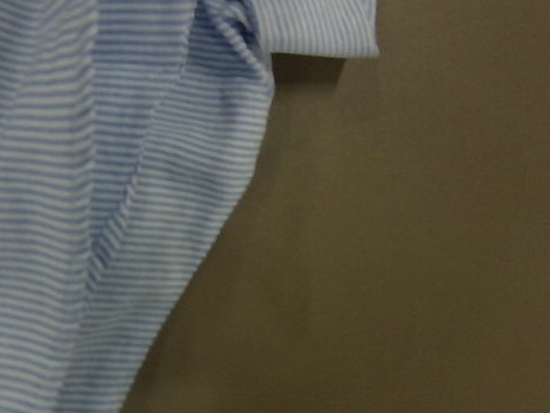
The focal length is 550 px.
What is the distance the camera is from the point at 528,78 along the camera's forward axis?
0.823 ft

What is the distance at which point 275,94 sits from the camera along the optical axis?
0.635 feet

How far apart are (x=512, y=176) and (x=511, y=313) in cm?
6.0

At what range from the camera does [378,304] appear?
21.3cm

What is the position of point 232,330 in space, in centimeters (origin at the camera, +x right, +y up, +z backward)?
(-1.5, -4.2, -18.5)

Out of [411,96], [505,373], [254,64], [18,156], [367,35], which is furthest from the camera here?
[505,373]

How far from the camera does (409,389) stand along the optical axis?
0.721ft

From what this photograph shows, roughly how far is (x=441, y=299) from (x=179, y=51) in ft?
0.467

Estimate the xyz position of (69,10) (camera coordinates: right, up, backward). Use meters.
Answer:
(-0.057, 0.055, -0.152)

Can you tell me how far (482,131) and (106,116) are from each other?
0.158 meters

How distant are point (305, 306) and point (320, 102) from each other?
0.074 metres

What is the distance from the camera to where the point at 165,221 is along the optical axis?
0.552ft

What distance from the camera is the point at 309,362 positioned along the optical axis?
0.199 meters

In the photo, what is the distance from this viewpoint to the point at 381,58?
0.215m

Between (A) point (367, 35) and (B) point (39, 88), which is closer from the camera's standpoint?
(B) point (39, 88)

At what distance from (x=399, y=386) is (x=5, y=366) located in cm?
14.6

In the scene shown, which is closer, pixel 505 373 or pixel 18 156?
pixel 18 156

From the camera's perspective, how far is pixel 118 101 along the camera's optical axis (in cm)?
15.9

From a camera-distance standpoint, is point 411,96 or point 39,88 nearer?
point 39,88

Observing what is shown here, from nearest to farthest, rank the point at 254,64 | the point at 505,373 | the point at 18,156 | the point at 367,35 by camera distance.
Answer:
the point at 18,156, the point at 254,64, the point at 367,35, the point at 505,373

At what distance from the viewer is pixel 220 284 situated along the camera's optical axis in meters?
0.183

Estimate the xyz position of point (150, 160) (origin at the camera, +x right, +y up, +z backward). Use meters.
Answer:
(-0.037, 0.014, -0.162)
